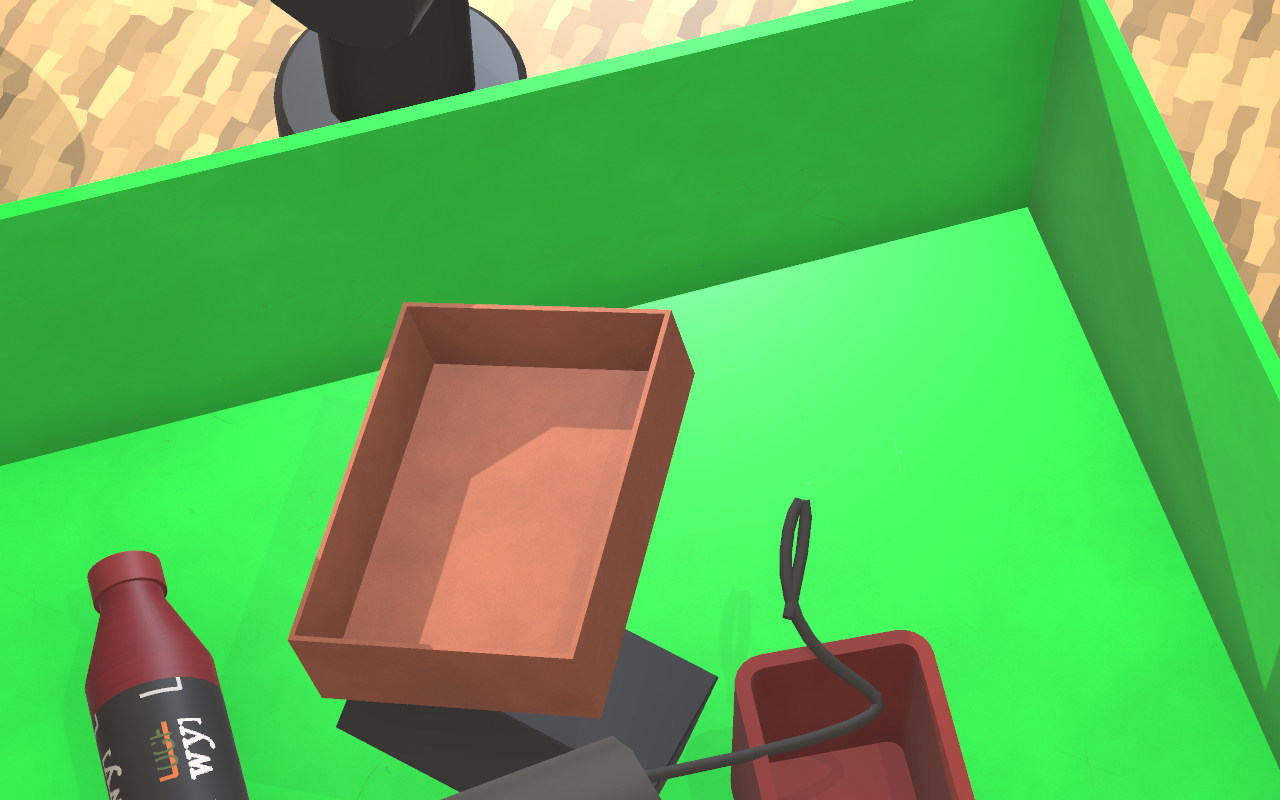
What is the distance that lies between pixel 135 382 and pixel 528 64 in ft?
0.839

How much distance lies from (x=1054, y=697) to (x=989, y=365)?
16.0cm

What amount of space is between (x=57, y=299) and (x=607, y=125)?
228mm

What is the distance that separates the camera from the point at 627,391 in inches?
47.66

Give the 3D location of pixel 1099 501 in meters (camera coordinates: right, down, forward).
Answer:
(0.192, 0.042, 1.311)

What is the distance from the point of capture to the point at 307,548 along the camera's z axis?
130.1 centimetres

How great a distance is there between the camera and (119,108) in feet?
4.681

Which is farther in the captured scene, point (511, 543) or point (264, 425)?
point (264, 425)

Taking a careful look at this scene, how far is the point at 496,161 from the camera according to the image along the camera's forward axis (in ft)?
4.093

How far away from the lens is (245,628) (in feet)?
4.204

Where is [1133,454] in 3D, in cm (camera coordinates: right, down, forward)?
(20.8, 2.3, 132.3)

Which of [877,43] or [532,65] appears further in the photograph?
[532,65]

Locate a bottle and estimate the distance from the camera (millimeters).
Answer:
(155,692), 1208 millimeters

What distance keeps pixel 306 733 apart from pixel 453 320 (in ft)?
0.590

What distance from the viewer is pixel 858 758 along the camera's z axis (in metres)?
1.245

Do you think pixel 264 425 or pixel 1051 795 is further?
pixel 264 425

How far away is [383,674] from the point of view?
1.134 m

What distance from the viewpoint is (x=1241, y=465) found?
1198mm
